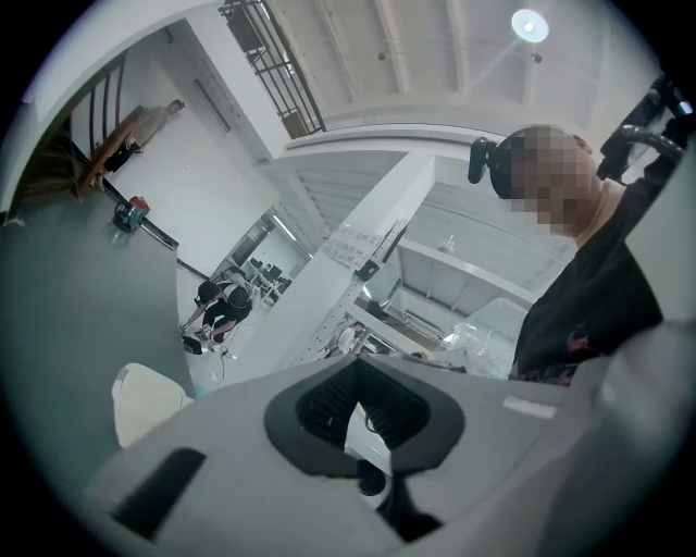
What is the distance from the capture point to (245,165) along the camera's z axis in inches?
107.00

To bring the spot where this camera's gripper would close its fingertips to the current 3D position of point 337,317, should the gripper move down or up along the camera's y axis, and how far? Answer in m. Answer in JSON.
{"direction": "down", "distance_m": 0.132}

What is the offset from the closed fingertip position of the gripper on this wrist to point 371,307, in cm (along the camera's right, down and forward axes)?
(8.4, 9.7, 69.0)

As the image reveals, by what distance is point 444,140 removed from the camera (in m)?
1.093

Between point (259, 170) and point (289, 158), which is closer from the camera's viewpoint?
point (289, 158)

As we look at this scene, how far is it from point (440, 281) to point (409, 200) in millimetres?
531

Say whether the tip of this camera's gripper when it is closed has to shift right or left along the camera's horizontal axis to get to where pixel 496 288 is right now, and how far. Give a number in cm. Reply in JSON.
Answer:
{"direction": "right", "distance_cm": 65.1}

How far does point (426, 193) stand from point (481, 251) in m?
1.208

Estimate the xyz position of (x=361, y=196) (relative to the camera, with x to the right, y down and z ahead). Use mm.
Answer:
(134, -1222, 2345)

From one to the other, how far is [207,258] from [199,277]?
47.5 cm

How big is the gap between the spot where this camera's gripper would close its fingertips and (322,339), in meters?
0.668

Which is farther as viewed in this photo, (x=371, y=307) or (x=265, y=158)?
(x=265, y=158)

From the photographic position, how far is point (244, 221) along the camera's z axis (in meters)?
3.324

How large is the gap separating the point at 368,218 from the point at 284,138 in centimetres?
264.8

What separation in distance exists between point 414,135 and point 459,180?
0.611 m

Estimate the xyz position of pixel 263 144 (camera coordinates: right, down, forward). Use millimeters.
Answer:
(-1400, -2092, 1986)

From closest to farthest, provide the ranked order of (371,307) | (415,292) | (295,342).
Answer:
(295,342) → (371,307) → (415,292)

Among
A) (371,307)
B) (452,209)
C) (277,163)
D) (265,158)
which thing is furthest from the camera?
(265,158)

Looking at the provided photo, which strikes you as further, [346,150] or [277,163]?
[277,163]

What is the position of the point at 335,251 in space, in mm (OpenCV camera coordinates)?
(-85, -123, 799)

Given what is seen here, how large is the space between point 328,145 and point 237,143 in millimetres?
2353

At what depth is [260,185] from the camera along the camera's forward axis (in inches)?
126.19

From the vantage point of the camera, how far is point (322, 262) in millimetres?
804

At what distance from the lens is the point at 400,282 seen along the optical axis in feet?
4.259

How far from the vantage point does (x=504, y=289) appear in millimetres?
581

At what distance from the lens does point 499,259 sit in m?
1.588

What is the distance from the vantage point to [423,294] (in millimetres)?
1243
